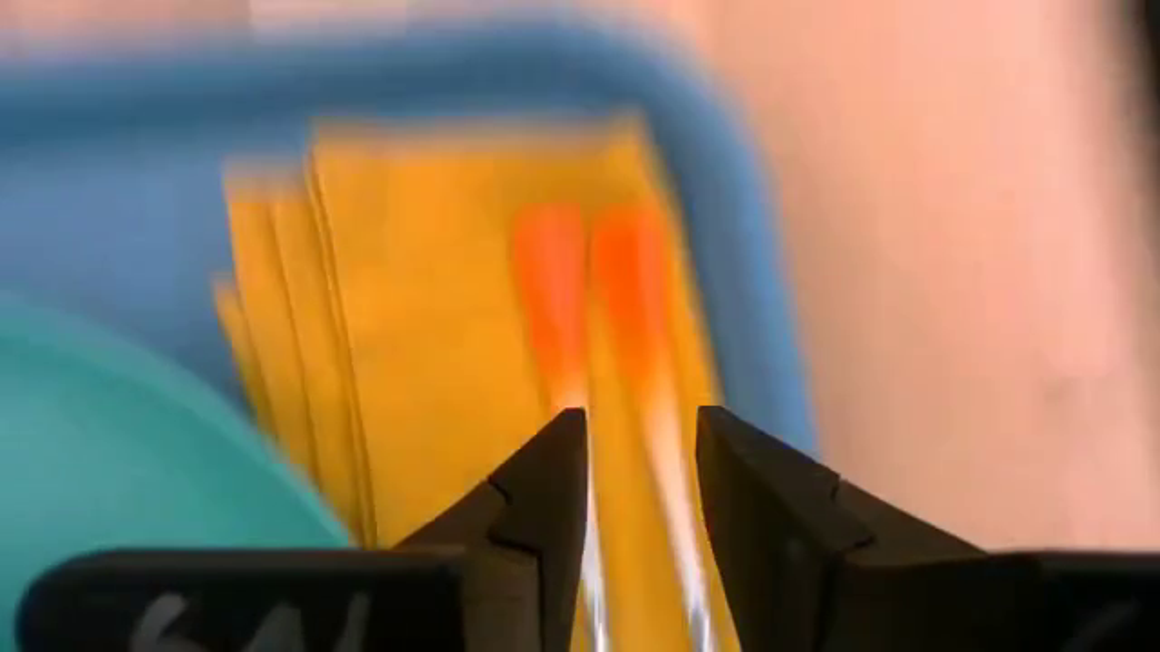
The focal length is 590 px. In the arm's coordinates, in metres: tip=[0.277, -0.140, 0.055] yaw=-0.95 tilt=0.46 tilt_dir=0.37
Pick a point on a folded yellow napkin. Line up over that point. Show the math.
Folded yellow napkin: at (437, 308)
Where the gripper would land: (594, 410)
Gap right in the image ≈ -0.044 m
Gap up in the image ≈ 0.028 m
Image right, in the arm's axes = (cos(yaw), sin(yaw)) = (cos(-0.95), sin(-0.95)) = (0.582, -0.813)
Image up, in the arm's axes = (-sin(yaw), cos(yaw)) = (0.813, 0.582)
Move = gap right × image right + gap up × image up = -0.044 × (0.582, -0.813) + 0.028 × (0.813, 0.582) = (-0.003, 0.052) m
Target = tip + move = (0.277, -0.140) + (-0.003, 0.052) = (0.274, -0.088) m
Distance to move = √((-0.003)² + 0.052²) = 0.052 m
Lined up before moving (within 0.02 m)? 0.052 ≥ 0.02, so no
